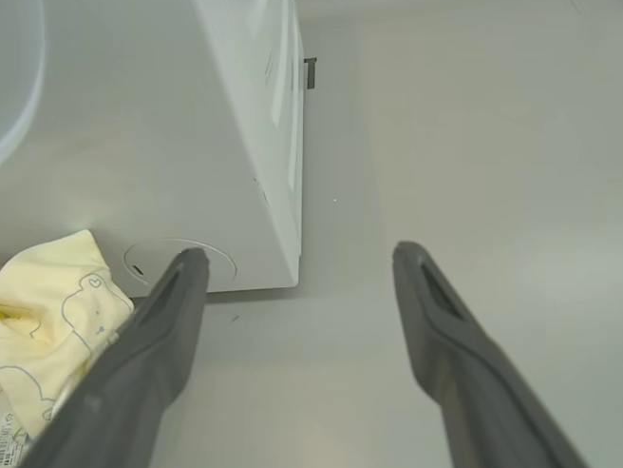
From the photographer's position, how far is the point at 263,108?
387 mm

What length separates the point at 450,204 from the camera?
567mm

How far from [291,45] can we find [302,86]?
89 mm

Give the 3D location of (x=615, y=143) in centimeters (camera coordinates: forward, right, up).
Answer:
(58.4, 38.2, 11.4)

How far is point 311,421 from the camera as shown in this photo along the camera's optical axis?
1.478ft

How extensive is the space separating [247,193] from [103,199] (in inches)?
4.65

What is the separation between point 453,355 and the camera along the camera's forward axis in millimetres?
79

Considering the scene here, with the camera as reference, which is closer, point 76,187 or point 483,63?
point 76,187

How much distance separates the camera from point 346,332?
493 mm

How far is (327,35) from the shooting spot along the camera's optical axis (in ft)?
2.599

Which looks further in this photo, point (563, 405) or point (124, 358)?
point (563, 405)

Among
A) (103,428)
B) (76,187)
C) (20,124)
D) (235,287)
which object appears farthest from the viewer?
(235,287)

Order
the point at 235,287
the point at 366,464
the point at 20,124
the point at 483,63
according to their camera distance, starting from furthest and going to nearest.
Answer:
the point at 483,63, the point at 235,287, the point at 366,464, the point at 20,124

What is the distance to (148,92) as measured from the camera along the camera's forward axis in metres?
0.285

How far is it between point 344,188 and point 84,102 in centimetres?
36.2

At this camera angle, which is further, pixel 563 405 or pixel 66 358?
pixel 563 405

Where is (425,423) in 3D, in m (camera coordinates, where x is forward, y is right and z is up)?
(0.435, 0.102, -0.169)

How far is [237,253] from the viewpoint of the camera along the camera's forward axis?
0.445 meters

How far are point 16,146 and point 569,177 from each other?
0.575 meters

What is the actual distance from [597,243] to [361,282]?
259 mm

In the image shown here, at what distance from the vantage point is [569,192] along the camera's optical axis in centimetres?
55.4

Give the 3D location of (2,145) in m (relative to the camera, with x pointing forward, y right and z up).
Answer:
(0.338, -0.231, 0.066)

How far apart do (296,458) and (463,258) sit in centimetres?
26.5
